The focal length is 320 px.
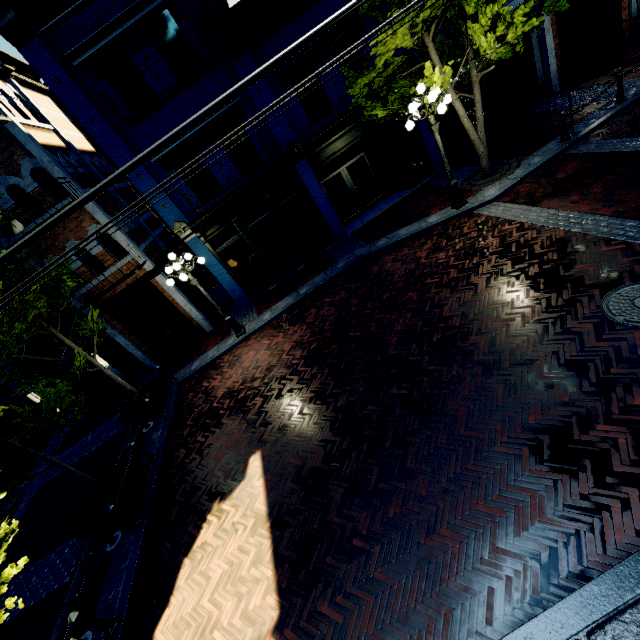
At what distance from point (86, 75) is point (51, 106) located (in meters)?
6.22

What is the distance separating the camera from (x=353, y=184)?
1392 centimetres

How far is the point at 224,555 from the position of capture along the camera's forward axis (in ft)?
18.7

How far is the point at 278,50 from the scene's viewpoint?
1065 centimetres

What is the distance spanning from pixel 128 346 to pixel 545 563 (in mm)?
14593

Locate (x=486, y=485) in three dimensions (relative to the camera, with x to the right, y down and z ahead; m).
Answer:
(2.28, 2.27, 4.39)

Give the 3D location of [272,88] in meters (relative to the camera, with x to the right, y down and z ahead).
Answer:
(-1.64, -7.99, 11.04)

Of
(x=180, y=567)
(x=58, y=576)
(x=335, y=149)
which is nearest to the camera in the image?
(x=180, y=567)

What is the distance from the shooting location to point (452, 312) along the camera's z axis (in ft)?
23.6

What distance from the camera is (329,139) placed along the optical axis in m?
11.9

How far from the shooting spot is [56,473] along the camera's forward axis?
1154cm

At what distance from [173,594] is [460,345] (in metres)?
6.98

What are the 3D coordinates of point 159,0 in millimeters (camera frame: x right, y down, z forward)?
(-4675, -9306, 9320)

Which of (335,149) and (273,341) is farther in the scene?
(335,149)

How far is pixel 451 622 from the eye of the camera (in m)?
3.59

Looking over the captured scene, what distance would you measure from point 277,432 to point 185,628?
135 inches

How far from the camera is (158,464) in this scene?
859 centimetres

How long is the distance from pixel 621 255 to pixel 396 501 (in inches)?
239

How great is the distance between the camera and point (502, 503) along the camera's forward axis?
4.14 m

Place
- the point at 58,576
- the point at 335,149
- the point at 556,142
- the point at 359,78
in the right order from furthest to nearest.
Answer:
the point at 335,149 → the point at 556,142 → the point at 359,78 → the point at 58,576

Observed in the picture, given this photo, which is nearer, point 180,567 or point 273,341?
point 180,567

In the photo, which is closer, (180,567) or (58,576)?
(180,567)

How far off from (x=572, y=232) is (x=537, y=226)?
34.8 inches
